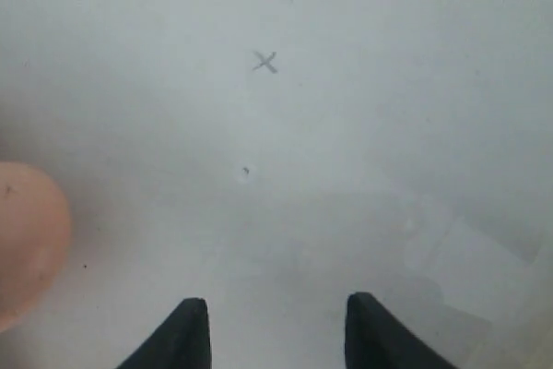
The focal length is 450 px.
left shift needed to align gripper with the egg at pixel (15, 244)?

yes

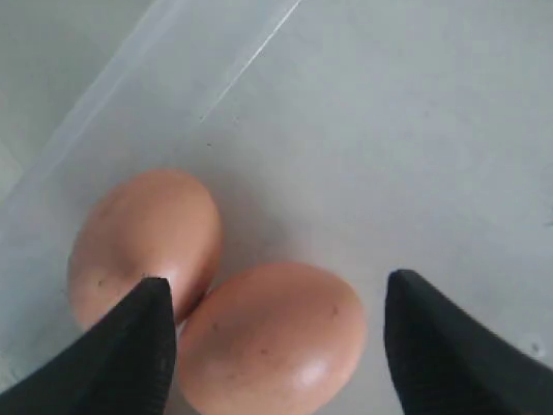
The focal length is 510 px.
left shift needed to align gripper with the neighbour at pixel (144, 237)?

yes

